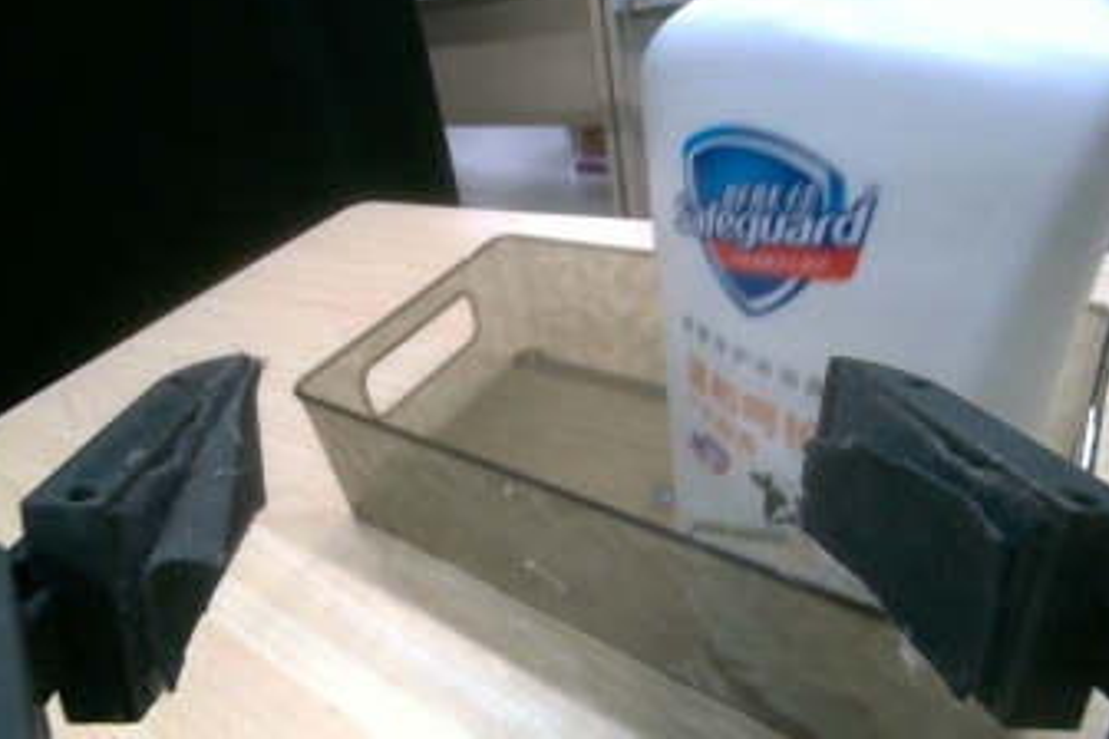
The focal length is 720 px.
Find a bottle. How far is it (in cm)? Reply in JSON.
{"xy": [902, 97], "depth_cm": 11.3}
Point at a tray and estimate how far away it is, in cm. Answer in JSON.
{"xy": [490, 400], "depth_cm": 39.5}
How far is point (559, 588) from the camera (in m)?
0.254
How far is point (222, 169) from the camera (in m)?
1.426
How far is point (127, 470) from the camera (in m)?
0.068
